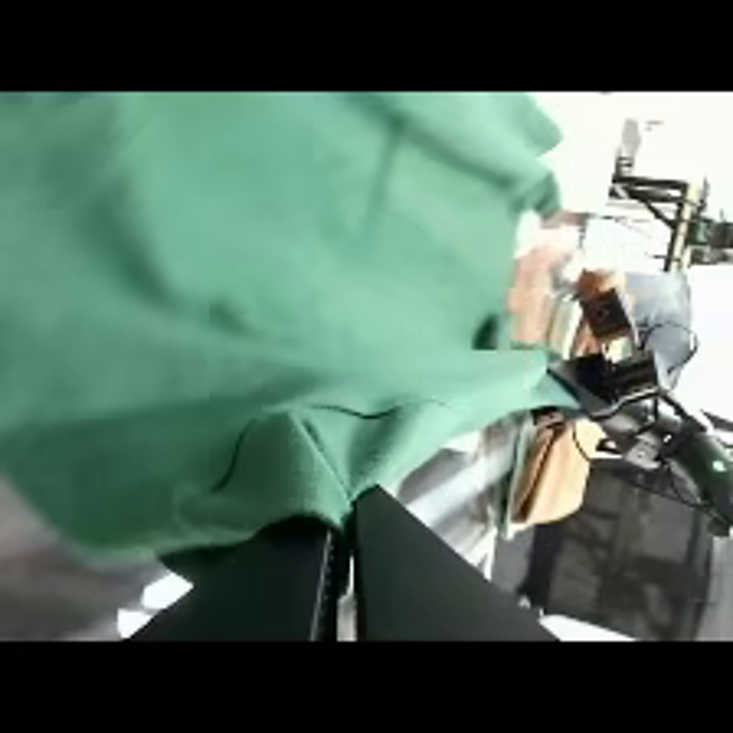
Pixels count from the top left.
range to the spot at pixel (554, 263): 90.9 centimeters
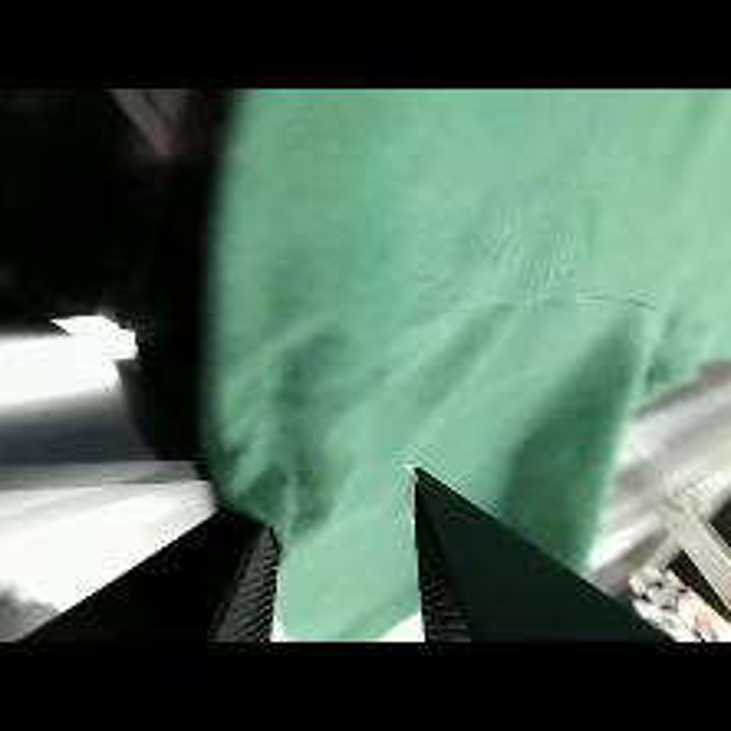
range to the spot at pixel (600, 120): 18.8 centimeters
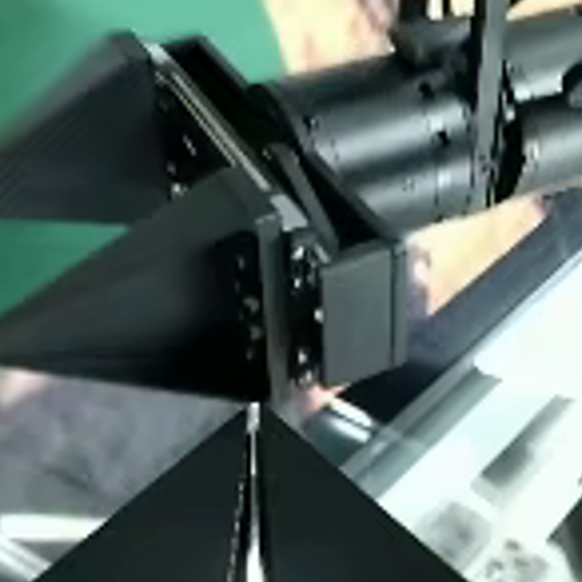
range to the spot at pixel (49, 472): 45.8 centimeters
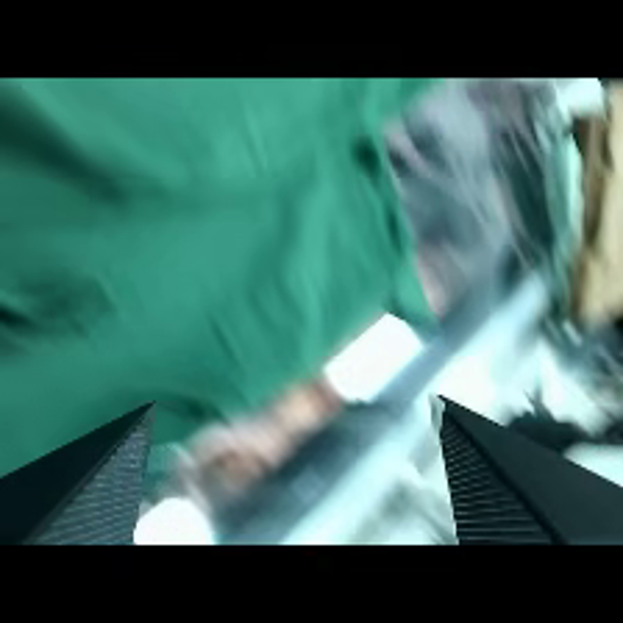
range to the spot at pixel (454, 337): 75.3 centimeters
